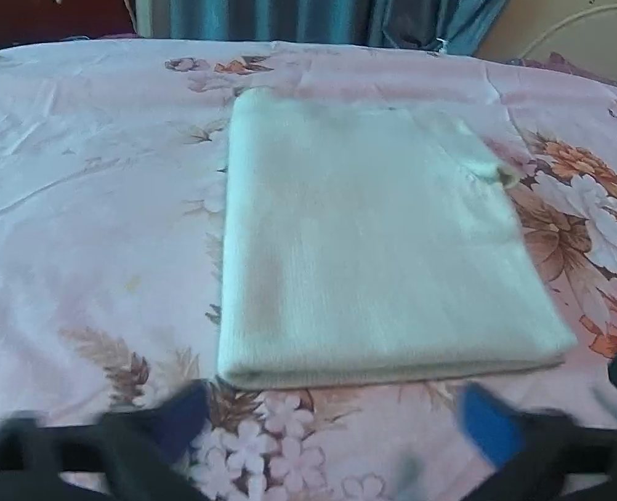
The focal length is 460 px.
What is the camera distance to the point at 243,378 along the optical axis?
201mm

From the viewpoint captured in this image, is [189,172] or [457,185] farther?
[189,172]

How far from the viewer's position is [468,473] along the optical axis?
169mm

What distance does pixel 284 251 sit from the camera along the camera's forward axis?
0.803 ft

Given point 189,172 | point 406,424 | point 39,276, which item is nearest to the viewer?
point 406,424

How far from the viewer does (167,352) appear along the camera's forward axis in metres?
0.216

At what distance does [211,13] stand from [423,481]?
1714mm

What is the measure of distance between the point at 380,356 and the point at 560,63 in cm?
191.5

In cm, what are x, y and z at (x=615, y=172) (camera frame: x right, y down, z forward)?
(33.1, -9.0, 41.3)

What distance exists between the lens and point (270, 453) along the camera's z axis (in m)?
0.178

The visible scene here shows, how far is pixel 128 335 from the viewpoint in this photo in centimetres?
22.3

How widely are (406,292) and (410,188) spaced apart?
0.087 meters

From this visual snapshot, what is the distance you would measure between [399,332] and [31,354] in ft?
0.630

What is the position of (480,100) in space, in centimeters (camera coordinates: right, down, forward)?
(20.5, -18.5, 50.7)

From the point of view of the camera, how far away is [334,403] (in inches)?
7.87

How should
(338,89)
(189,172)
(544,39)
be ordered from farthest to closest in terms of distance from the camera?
(544,39)
(338,89)
(189,172)

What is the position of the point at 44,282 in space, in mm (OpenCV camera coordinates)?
(-161, 17, 247)

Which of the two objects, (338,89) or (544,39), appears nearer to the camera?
(338,89)

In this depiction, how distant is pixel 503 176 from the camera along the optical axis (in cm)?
29.6

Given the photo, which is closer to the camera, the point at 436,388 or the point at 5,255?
the point at 436,388

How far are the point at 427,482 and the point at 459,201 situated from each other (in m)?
0.180

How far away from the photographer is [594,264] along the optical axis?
0.295 meters

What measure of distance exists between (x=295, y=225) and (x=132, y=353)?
11.3 cm
